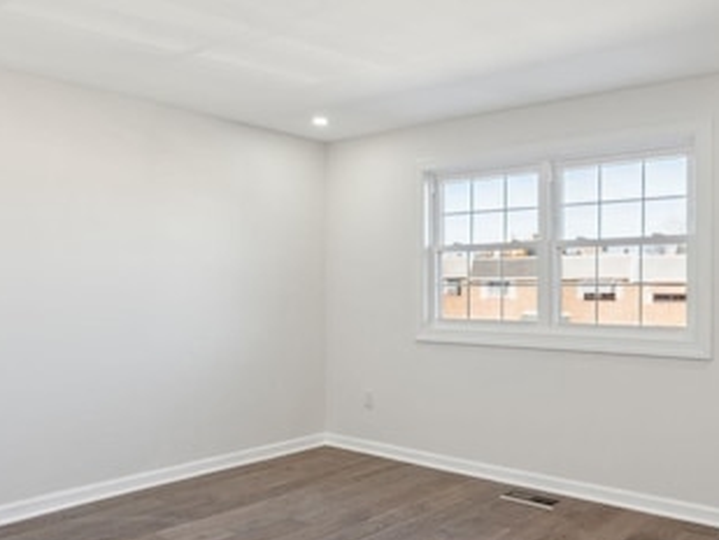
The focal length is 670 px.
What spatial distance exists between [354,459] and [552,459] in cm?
156

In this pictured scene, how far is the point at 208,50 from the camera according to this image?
11.5ft

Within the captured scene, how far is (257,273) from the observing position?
508 centimetres

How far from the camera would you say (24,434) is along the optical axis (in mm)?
4032

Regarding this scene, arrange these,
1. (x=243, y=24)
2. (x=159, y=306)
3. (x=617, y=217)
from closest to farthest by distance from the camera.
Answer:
(x=243, y=24) → (x=617, y=217) → (x=159, y=306)

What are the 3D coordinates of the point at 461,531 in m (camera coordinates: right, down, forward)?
(0.54, 1.35, 3.36)

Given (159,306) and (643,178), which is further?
(159,306)

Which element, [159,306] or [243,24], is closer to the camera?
[243,24]

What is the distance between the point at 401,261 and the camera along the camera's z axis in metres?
4.92

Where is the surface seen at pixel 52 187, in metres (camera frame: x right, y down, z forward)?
(-1.66, -0.45, 4.16)

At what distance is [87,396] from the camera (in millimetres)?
4260

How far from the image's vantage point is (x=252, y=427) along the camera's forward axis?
16.4 feet

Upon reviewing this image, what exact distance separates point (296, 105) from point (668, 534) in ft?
11.1

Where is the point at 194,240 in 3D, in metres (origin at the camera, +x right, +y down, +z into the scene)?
(-1.04, -0.19, 4.74)

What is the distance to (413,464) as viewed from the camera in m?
4.70

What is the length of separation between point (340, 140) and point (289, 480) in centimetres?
258

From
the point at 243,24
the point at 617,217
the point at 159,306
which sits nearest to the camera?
the point at 243,24

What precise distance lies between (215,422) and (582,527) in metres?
2.61

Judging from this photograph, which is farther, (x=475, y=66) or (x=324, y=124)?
(x=324, y=124)

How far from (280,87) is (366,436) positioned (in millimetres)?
2608

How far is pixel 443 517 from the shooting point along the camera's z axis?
3.58m

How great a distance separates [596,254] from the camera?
3896mm

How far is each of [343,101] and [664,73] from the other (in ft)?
6.41
